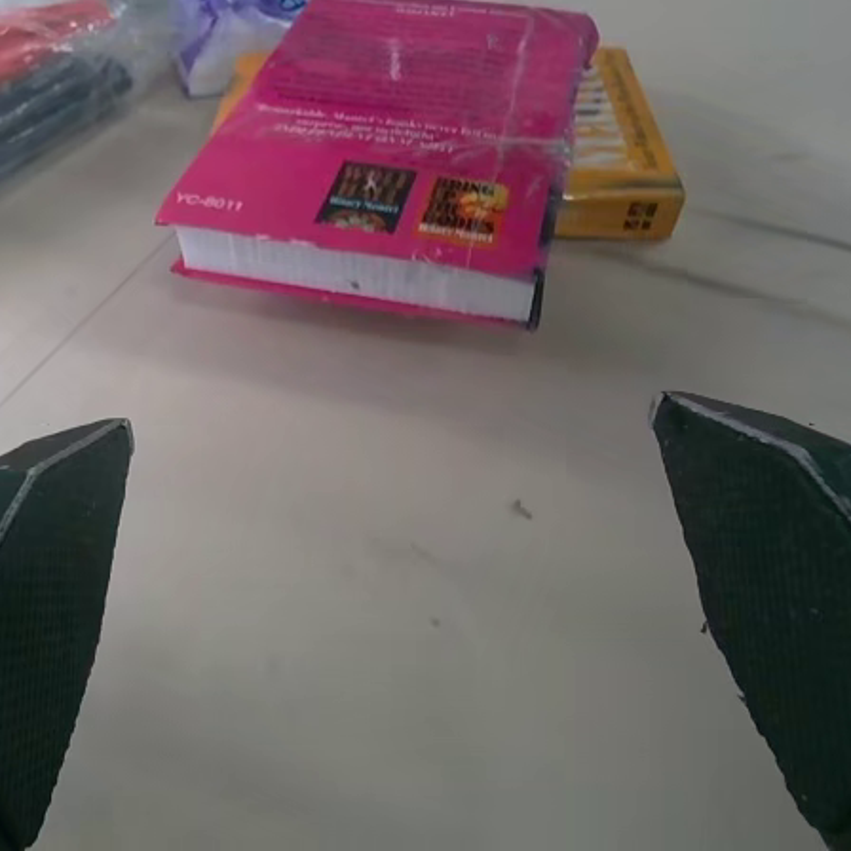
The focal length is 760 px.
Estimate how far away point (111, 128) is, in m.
0.445
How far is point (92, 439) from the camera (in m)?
0.089
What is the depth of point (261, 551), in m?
0.234
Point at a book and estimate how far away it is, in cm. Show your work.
Location: (384, 171)
Edges: (231, 118), (562, 176)
Size in the image = √((562 - 231)² + (176 - 118)²) = 336 px
True size ≈ 13.9 cm
Distance from the camera = focal length × true size / size in the image = 760 × 13.9 / 336 = 31.4 cm
